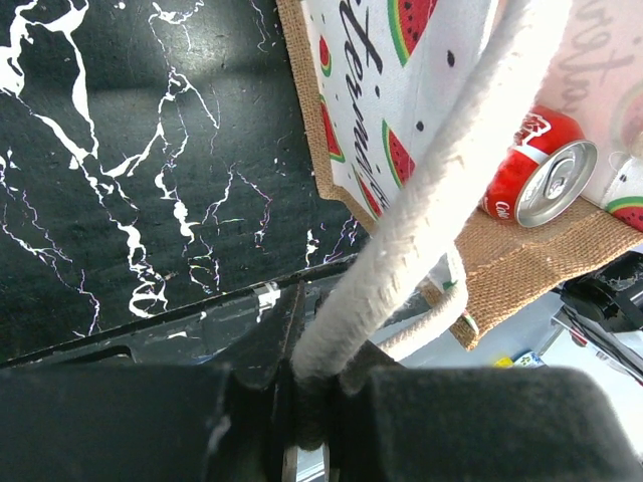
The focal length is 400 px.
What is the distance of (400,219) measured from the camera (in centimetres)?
5.6

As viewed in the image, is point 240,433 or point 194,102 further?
point 194,102

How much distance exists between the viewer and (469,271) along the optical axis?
205 mm

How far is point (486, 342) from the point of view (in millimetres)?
702

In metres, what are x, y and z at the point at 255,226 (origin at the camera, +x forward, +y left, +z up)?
(0.291, 0.043, 0.013)

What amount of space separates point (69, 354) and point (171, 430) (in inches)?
12.51

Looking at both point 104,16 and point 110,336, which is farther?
point 110,336

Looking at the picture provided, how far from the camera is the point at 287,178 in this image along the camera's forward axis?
0.909ft

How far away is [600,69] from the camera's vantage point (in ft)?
0.663

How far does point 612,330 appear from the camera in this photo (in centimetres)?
44.5

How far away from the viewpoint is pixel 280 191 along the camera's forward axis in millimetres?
282

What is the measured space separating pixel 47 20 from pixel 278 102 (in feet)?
0.385

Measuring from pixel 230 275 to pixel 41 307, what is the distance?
12.7 centimetres

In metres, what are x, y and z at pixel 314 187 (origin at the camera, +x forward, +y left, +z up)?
(0.293, 0.000, 0.042)

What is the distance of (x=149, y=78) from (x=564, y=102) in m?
0.230

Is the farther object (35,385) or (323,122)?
(323,122)

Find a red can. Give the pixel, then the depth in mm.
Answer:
[538,171], 197 mm

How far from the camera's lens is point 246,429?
45mm
